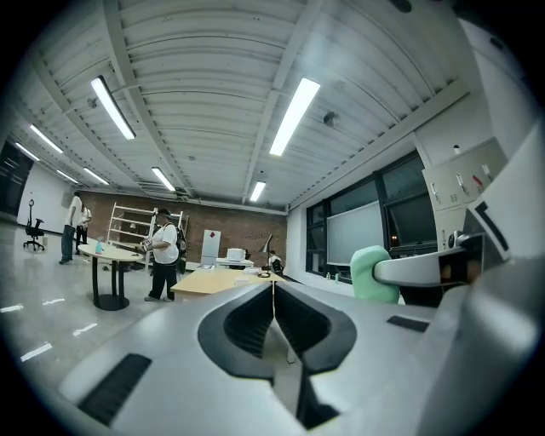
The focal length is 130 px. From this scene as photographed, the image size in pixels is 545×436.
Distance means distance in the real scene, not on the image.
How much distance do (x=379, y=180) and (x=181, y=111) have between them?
368.0 cm

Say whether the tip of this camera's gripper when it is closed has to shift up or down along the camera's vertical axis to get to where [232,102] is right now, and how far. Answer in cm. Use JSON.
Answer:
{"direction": "up", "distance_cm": 161.7}

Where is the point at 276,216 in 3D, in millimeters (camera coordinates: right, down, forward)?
(153, -51, 5321)

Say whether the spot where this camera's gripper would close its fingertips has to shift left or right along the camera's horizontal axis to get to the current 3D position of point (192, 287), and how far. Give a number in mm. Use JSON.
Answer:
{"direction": "left", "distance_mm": 595}

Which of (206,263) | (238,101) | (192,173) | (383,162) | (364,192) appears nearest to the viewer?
(238,101)

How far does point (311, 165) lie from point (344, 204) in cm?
134.2

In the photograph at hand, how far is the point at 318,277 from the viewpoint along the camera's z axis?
3300mm

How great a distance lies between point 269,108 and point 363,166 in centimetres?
195.4

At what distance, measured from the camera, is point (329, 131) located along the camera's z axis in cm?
174.3

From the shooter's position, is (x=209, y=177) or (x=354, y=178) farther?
(x=209, y=177)

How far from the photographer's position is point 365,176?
237.1cm

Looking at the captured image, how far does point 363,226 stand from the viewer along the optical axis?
2419 millimetres

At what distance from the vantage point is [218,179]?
3464mm

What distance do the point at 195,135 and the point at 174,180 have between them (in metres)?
2.273

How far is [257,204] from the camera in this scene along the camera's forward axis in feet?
16.570

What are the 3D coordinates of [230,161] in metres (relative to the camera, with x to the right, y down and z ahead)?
(-0.942, -1.265, 2.673)

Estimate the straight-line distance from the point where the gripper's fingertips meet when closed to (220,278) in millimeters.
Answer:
1335

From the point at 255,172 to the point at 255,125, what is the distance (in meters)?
1.372

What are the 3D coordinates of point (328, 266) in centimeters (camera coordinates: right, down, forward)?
(150.3, 132.7, 321.3)

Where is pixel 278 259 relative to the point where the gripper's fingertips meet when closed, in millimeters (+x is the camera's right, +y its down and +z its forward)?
(190, 1258, 3865)

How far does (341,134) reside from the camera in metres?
1.744

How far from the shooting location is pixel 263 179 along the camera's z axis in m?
3.396

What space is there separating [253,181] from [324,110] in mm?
2546

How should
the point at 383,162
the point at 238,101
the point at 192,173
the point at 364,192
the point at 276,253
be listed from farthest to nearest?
the point at 276,253 > the point at 192,173 > the point at 364,192 > the point at 383,162 > the point at 238,101

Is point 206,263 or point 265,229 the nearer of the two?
point 206,263

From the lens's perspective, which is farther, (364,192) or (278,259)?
(278,259)

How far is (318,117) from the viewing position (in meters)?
1.535
